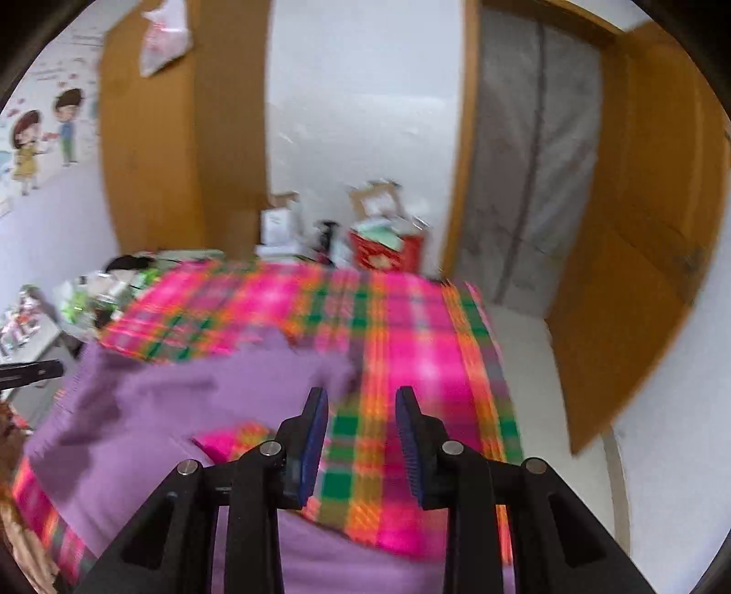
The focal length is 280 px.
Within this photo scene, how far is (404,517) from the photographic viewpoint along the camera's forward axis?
0.759 ft

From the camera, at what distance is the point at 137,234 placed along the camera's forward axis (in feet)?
3.458

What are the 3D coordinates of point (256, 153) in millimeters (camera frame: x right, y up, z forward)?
(-538, 839, 1161)

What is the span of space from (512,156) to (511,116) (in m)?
0.234

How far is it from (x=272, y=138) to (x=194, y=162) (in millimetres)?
554

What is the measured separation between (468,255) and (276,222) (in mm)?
1134

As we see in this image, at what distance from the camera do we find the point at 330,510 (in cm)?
23.6

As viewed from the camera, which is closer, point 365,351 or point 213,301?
point 365,351

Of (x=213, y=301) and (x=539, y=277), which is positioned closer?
(x=213, y=301)

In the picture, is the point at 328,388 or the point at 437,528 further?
the point at 328,388

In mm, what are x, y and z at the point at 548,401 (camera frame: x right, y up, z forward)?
(930, -408, 1141)

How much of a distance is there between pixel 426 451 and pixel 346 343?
0.361m

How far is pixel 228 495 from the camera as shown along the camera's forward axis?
2.48 inches

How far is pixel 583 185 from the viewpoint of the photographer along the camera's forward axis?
1.110m

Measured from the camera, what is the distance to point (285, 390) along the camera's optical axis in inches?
10.98

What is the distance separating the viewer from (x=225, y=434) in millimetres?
295

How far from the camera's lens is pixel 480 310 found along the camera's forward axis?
20.46 inches

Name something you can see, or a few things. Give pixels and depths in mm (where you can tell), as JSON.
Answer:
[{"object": "bed", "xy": [434, 347], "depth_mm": 434}, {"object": "red crate", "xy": [386, 253], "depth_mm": 1138}, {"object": "wooden door", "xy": [640, 273]}]
